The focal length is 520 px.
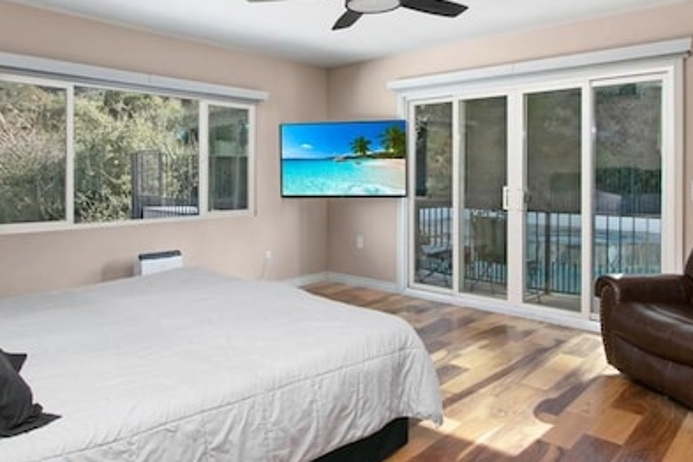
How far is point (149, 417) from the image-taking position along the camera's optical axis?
1.61 m

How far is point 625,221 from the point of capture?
408cm

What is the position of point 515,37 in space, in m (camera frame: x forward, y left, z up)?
(4.40, -1.47, 1.68)

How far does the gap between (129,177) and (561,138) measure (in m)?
3.62

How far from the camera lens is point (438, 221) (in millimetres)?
5277

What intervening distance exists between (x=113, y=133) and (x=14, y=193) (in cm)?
86

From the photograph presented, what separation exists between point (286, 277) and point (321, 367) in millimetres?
3678

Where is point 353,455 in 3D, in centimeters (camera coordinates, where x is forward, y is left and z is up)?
(225, -3, -92)

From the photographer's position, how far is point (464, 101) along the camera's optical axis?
4.84 meters

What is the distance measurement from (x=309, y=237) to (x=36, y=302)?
10.8 ft

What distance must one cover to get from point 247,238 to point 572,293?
303 centimetres

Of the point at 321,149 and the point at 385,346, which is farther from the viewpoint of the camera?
the point at 321,149

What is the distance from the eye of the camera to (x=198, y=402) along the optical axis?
1713mm

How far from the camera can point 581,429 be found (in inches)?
105

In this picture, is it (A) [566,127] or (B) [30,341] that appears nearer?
(B) [30,341]

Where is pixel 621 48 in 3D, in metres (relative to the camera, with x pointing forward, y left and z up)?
(3.76, -2.04, 1.36)

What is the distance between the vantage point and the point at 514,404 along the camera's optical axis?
2947mm

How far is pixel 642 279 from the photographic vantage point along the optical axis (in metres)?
3.28

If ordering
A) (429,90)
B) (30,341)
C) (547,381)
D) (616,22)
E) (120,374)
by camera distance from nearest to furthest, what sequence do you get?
(120,374) → (30,341) → (547,381) → (616,22) → (429,90)

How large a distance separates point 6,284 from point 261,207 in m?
2.31

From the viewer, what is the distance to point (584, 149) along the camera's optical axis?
4122mm

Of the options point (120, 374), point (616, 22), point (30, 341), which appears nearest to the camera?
point (120, 374)

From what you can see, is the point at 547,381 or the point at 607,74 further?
the point at 607,74
